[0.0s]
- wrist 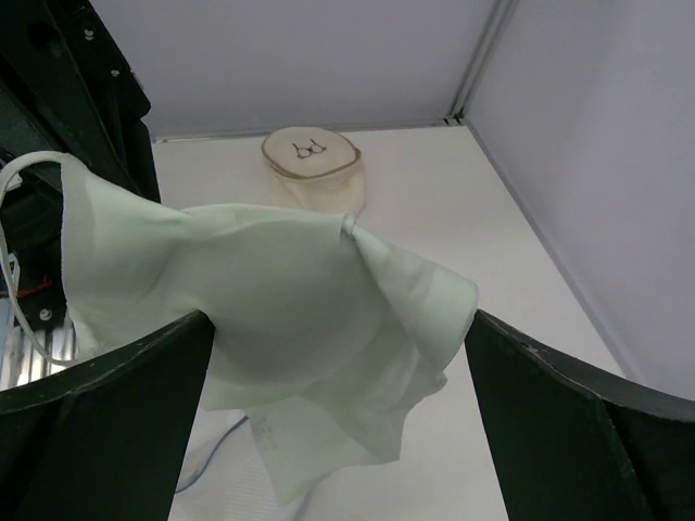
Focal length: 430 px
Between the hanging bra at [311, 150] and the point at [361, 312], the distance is 62.4 centimetres.
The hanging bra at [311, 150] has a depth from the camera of 73.3 centimetres.
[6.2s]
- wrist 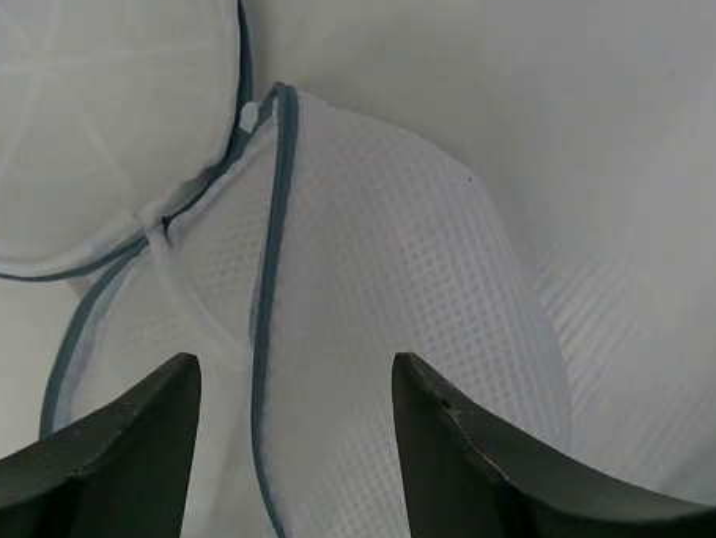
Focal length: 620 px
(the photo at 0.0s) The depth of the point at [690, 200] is 52.9 centimetres.
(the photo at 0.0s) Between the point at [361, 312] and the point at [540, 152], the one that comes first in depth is the point at [361, 312].
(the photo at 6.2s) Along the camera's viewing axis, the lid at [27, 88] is 23.3 centimetres out.
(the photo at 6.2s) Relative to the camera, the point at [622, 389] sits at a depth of 23.7 centimetres.
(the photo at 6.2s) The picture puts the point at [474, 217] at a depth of 21.1 centimetres.
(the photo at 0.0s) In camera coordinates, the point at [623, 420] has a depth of 6.7 centimetres.
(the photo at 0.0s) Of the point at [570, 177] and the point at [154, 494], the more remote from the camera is the point at [570, 177].
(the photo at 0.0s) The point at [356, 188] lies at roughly 70.9 centimetres from the camera.
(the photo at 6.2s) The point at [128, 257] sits 22.3 centimetres from the camera.
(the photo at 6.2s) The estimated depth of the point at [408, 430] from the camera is 12.7 centimetres.
